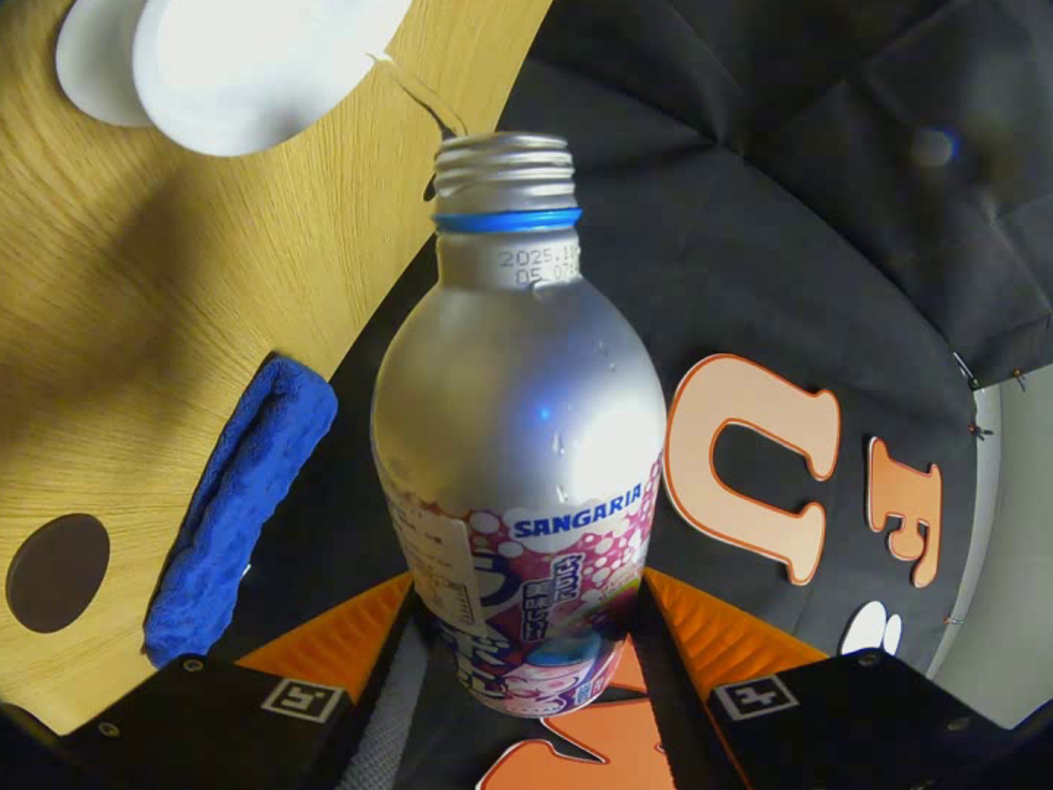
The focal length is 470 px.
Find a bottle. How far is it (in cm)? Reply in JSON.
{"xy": [517, 414], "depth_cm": 7.3}
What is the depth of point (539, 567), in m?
0.08
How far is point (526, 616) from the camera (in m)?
0.09
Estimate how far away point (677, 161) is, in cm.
76.9
